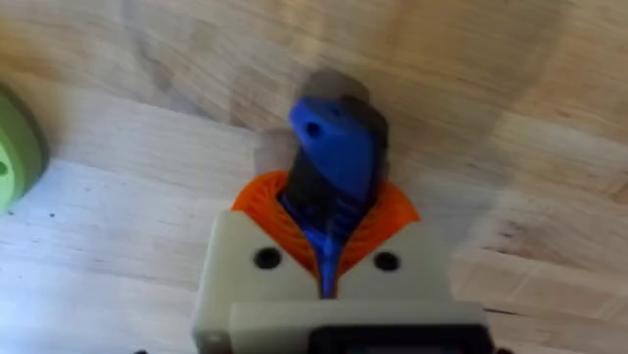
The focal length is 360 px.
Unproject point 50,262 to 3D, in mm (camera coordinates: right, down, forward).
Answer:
(-179, 60, 239)

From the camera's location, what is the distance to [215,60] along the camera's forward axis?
0.169 metres

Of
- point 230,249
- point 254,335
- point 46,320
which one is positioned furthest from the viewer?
point 46,320

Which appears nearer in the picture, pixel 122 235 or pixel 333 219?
pixel 333 219

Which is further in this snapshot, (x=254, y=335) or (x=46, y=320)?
(x=46, y=320)

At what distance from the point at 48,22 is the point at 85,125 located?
5.0cm

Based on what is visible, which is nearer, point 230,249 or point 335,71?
point 230,249

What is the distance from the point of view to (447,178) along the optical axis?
20.8cm

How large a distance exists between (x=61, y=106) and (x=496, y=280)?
0.290 m

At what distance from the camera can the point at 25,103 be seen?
17.8 centimetres

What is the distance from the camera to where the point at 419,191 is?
0.212 meters

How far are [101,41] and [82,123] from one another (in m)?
0.047

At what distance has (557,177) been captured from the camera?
209 mm

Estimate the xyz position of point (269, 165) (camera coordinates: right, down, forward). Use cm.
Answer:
(-2.7, -0.4, 20.1)

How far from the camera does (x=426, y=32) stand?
164 mm

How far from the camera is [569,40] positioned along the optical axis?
16.7cm

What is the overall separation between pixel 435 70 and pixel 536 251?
153mm

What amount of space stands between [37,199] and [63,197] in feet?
0.050

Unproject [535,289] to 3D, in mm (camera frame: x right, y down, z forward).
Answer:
(160, 87, 264)

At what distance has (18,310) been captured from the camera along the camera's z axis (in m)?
0.266

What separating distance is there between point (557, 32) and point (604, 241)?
0.155m

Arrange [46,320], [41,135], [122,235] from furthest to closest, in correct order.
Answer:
[46,320]
[122,235]
[41,135]

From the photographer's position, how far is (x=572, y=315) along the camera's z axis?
0.282 metres
